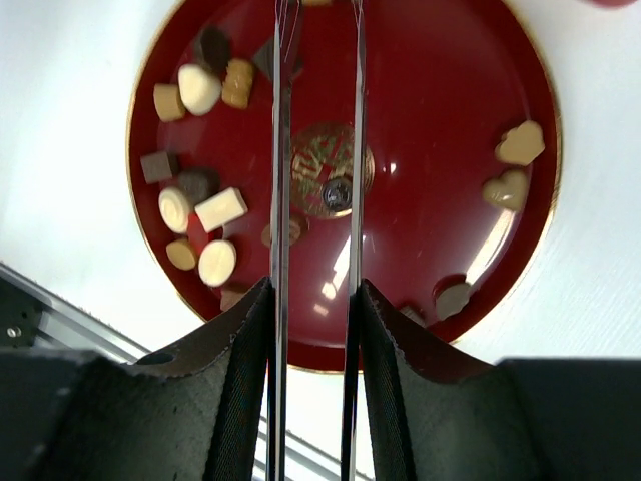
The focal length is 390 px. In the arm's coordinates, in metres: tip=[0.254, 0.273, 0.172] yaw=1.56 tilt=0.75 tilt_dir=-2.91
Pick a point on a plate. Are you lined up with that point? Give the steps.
Plate: at (457, 74)
Where the gripper would land if it went straight down: (363, 235)
Offset right in the picture ≈ 0.061 m
Offset up in the picture ≈ 0.111 m
Picture right, in the arm's axes = (cos(yaw), sin(yaw)) = (cos(1.56), sin(1.56)) = (0.011, 1.000)
Picture up, in the arm's axes = (-sin(yaw), cos(yaw)) = (-1.000, 0.011)
Move = offset right × picture right + offset up × picture up = 0.061 × (0.011, 1.000) + 0.111 × (-1.000, 0.011) = (-0.110, 0.062) m
New position = tip + move = (0.254, 0.273) + (-0.110, 0.062) = (0.144, 0.335) m
Length of the move = √((-0.110)² + 0.062²) = 0.126 m
Lined up (within 0.02 m)? 0.126 ≥ 0.02, so no
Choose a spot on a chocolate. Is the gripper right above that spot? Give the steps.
Chocolate: at (161, 165)
Where the gripper would land if it went straight down: (363, 235)
Offset right in the picture ≈ -0.152 m
Offset up in the picture ≈ 0.051 m
Picture right, in the arm's axes = (cos(yaw), sin(yaw)) = (cos(1.56), sin(1.56)) = (0.011, 1.000)
Picture up, in the arm's axes = (-sin(yaw), cos(yaw)) = (-1.000, 0.011)
Move = offset right × picture right + offset up × picture up = -0.152 × (0.011, 1.000) + 0.051 × (-1.000, 0.011) = (-0.053, -0.151) m
New position = tip + move = (0.254, 0.273) + (-0.053, -0.151) = (0.201, 0.122) m
Length of the move = √((-0.053)² + (-0.151)²) = 0.160 m
Lined up (within 0.02 m)? 0.160 ≥ 0.02, so no
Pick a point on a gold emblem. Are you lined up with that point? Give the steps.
Gold emblem: at (324, 147)
Where the gripper would land if it went straight down: (363, 235)
Offset right in the picture ≈ -0.029 m
Offset up in the picture ≈ 0.064 m
Picture right, in the arm's axes = (cos(yaw), sin(yaw)) = (cos(1.56), sin(1.56)) = (0.011, 1.000)
Picture up, in the arm's axes = (-sin(yaw), cos(yaw)) = (-1.000, 0.011)
Move = offset right × picture right + offset up × picture up = -0.029 × (0.011, 1.000) + 0.064 × (-1.000, 0.011) = (-0.064, -0.028) m
New position = tip + move = (0.254, 0.273) + (-0.064, -0.028) = (0.190, 0.245) m
Length of the move = √((-0.064)² + (-0.028)²) = 0.070 m
Lined up (within 0.02 m)? 0.070 ≥ 0.02, so no
